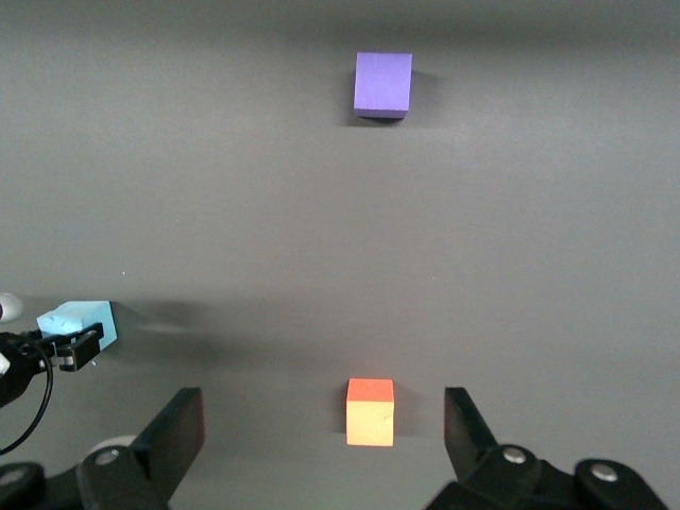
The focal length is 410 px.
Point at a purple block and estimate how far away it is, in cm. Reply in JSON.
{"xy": [384, 73], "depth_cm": 45.0}
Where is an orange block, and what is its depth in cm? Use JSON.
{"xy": [369, 395], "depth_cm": 54.0}
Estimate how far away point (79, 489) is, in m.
0.097
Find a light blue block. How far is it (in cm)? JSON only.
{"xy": [74, 316], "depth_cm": 53.0}
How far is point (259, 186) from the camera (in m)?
0.541
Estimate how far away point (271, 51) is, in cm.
51.0
